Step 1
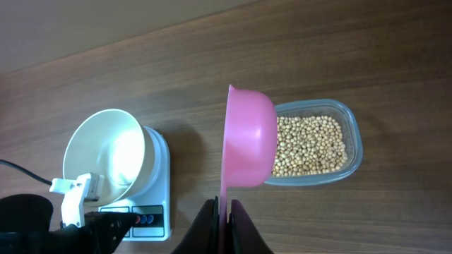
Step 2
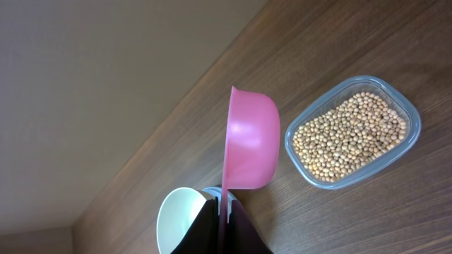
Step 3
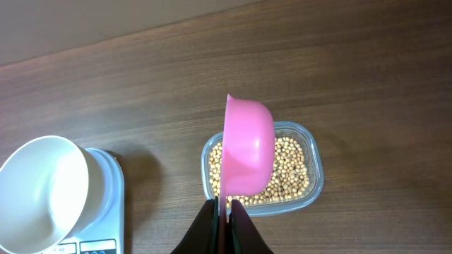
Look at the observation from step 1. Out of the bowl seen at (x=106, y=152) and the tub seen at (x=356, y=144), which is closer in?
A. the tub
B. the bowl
A
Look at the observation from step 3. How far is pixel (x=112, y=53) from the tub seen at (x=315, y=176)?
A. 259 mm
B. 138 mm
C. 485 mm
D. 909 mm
C
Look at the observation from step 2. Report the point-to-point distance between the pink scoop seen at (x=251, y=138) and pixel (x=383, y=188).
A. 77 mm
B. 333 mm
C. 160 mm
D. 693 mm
B
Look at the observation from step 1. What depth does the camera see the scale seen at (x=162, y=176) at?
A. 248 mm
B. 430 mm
B
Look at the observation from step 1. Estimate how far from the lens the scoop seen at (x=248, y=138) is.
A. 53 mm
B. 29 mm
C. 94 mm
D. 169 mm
C
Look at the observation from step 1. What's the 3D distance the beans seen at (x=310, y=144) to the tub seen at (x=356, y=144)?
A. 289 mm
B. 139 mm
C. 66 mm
C
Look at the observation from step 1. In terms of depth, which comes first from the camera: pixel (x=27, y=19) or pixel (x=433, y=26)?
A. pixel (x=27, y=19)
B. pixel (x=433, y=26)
B
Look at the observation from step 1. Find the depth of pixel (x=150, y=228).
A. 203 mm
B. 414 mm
B
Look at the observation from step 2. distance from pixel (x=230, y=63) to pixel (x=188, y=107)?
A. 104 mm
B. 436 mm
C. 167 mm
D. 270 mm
C
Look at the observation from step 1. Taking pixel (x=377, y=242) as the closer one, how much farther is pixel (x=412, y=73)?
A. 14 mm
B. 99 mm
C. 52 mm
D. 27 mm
C
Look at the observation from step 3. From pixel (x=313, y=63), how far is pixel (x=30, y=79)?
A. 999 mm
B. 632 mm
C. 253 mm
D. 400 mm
B
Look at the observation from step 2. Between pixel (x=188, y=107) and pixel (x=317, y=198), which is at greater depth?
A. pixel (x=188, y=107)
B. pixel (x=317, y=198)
A
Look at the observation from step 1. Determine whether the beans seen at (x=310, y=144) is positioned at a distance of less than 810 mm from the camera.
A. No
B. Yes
B
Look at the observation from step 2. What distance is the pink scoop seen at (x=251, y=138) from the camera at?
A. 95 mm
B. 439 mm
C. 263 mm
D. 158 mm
A
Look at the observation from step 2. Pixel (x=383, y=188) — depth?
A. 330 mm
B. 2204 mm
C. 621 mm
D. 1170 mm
A
